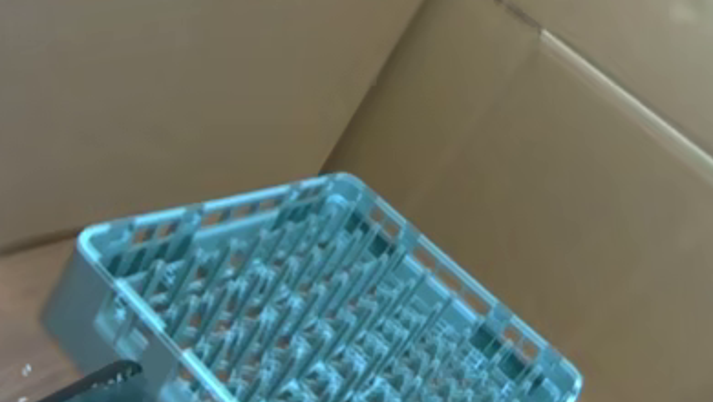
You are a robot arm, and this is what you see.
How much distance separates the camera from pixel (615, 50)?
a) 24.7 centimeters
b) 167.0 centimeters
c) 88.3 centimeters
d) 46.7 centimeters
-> c
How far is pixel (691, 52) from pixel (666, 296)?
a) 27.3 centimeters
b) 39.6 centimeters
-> b
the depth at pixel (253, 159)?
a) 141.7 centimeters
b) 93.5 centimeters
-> b
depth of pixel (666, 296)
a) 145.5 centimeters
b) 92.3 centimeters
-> b
